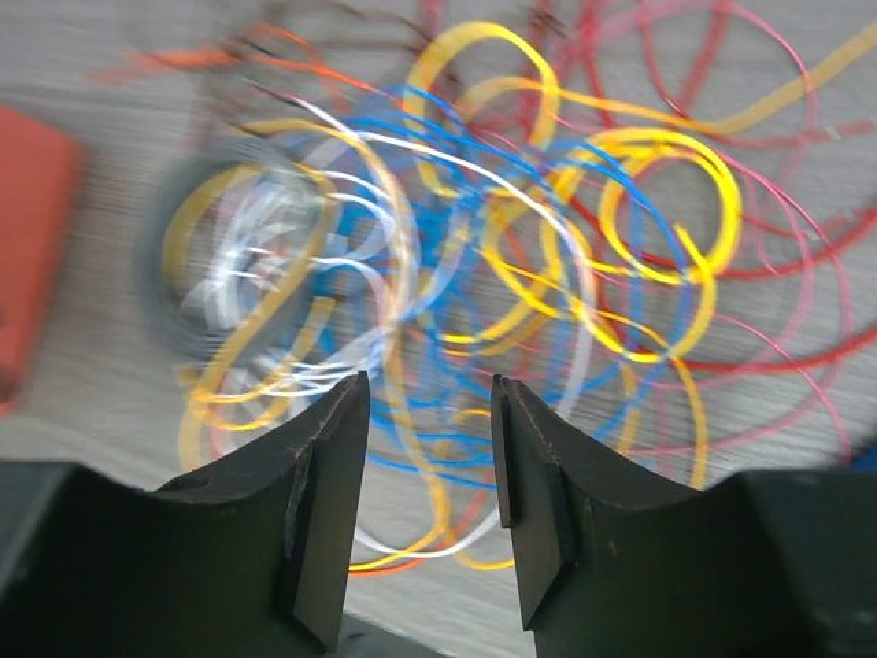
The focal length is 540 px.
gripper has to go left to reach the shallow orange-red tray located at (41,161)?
yes
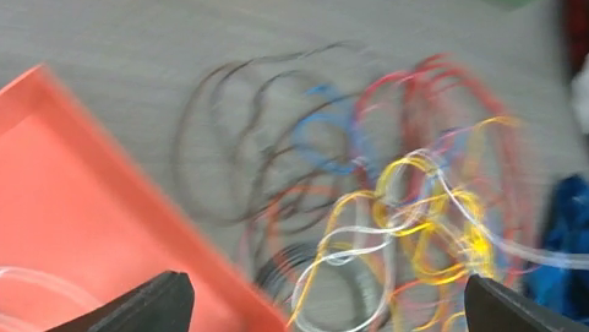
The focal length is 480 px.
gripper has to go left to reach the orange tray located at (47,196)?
yes
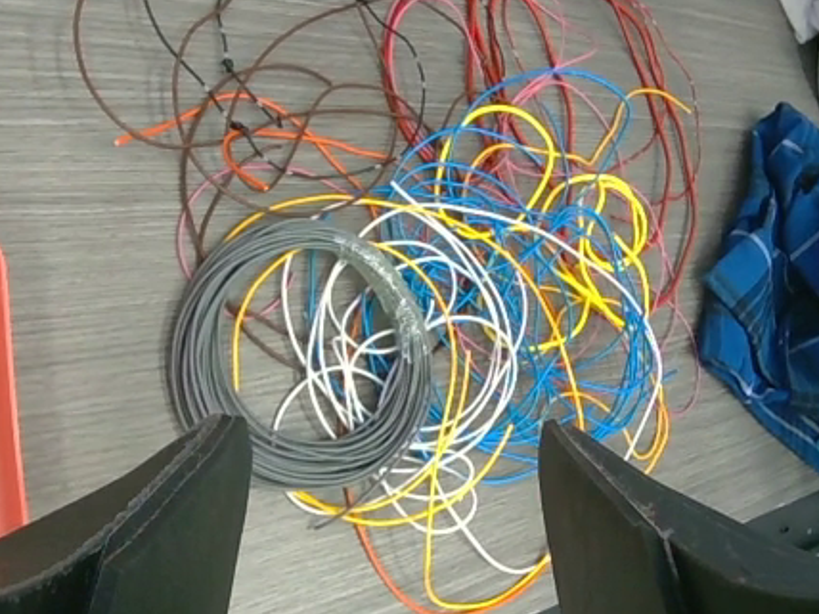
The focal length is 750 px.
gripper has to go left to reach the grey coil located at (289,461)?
yes
